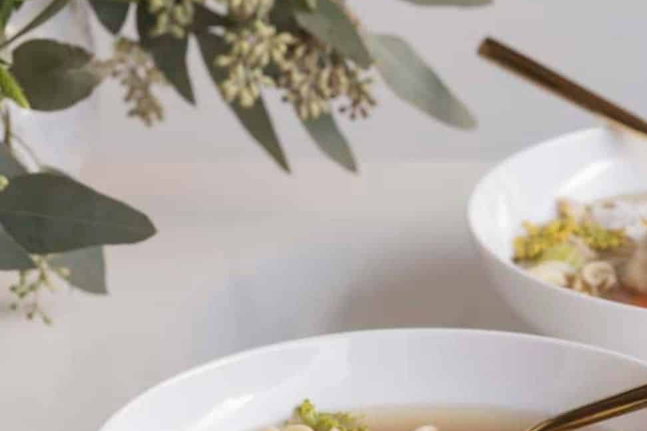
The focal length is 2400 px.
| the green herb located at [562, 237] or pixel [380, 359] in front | pixel [380, 359] |
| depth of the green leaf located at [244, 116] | 1034 mm |
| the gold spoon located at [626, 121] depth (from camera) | 1053 mm |
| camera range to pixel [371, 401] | 831 mm |
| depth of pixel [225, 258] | 1020 mm |
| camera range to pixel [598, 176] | 1054 mm |
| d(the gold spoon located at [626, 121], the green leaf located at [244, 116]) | 167 mm |
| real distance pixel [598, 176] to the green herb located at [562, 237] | 74 mm |
